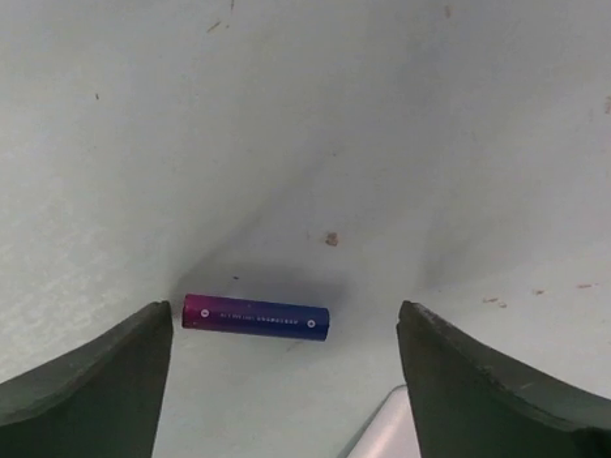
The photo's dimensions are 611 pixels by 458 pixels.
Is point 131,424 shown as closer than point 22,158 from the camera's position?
Yes

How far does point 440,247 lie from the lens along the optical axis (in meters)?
0.156

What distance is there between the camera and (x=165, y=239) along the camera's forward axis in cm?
14.5

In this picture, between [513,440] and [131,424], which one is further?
[131,424]

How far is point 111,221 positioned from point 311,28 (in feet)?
0.245

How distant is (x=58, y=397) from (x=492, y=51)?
0.429 ft

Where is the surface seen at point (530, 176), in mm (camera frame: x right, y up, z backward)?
(66, 15, -152)

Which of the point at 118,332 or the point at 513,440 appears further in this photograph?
the point at 118,332

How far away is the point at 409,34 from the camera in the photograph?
13.5cm

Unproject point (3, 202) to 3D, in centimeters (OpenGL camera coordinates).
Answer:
(-8.3, 0.7, -13.7)

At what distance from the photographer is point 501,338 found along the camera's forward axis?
6.67 inches

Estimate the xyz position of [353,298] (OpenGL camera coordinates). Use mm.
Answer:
(15, -22, -158)

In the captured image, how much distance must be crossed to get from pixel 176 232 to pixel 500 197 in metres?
0.095

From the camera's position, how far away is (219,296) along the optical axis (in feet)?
0.501

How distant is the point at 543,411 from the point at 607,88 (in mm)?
112

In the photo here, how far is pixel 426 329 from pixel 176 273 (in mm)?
73

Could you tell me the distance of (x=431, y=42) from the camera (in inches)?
5.37

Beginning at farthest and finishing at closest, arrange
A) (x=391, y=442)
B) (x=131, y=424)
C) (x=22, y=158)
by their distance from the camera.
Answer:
(x=391, y=442) → (x=22, y=158) → (x=131, y=424)

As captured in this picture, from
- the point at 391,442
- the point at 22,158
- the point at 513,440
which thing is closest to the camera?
the point at 513,440

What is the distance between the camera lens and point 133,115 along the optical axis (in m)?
0.133

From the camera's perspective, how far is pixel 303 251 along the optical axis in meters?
0.151

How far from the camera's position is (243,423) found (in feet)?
0.555

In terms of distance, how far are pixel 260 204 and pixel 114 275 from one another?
48 millimetres
